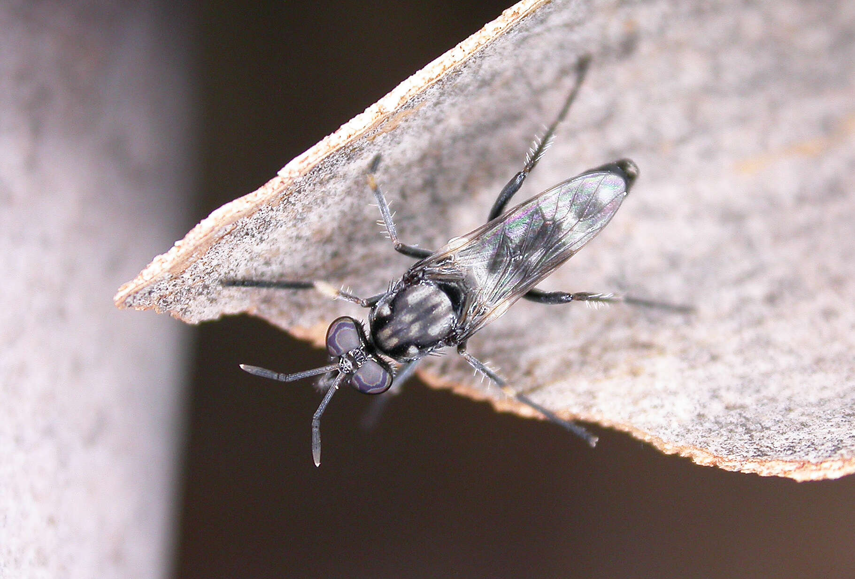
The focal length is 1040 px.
Checking: how far is the fly from my camera right now? Round it.

3 centimetres.

